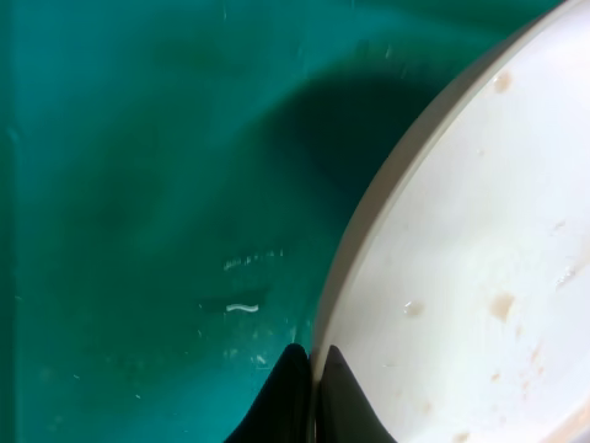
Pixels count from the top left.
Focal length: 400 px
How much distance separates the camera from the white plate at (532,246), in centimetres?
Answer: Maybe 10.5 centimetres.
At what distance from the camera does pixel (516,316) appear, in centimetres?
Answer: I'd estimate 11.3 centimetres.
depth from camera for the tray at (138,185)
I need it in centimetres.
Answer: I'd estimate 19.0 centimetres.
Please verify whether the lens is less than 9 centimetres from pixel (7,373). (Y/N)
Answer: N
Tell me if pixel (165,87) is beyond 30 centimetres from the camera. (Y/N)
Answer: N
